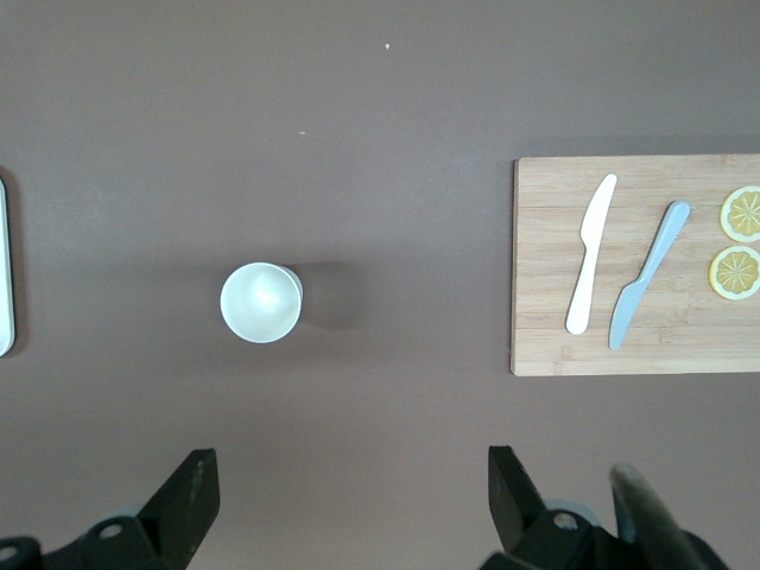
Q1. Please report the left/right offset of the white cup at pixel (263,293) from the gripper.
A1. 4.7 inches left

Q2. How far does the white cup at pixel (263,293) lie from the point of view of this shot?
A2. Approximately 20.2 inches

Q3. Please tell me how far I should go up or down in the end effector's frame to center on the white cup at pixel (263,293).
A3. 0.4 inches up

